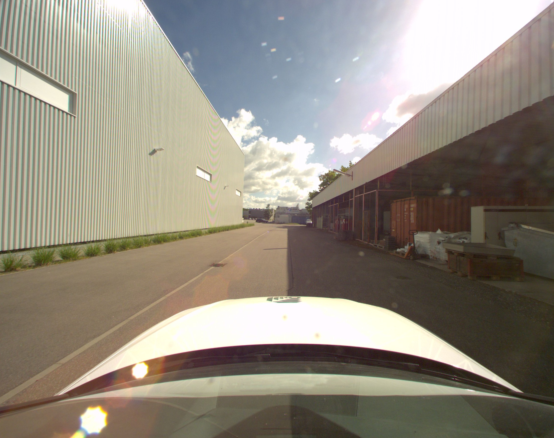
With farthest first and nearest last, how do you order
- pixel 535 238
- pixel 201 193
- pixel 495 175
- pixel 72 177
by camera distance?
pixel 201 193 > pixel 495 175 > pixel 72 177 > pixel 535 238

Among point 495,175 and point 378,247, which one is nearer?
point 378,247

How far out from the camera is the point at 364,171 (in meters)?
13.4

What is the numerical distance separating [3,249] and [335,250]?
1226cm

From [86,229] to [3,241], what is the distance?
2858 millimetres

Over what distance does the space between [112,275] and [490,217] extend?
1123 cm

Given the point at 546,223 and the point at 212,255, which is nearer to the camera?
the point at 546,223

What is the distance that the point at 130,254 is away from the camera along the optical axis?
819 cm

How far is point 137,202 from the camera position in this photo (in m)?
13.1

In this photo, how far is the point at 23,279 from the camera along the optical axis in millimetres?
4934

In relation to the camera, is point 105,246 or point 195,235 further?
point 195,235

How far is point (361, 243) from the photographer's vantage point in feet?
42.1

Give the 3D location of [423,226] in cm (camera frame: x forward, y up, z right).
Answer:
(922, -33, 660)

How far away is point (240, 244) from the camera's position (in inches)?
508

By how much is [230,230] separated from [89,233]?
1556 cm

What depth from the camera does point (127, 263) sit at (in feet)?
22.7

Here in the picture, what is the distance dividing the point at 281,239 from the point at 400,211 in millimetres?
8315

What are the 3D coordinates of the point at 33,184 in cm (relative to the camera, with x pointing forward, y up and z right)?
(775, 126, -890)

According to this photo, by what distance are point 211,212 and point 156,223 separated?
34.8 feet

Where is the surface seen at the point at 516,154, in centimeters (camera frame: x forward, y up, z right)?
(1038, 327, 1226)

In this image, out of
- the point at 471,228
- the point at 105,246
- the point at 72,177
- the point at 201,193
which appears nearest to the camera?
the point at 471,228

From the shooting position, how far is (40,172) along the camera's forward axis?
7.96 meters

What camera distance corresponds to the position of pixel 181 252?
9.31 m
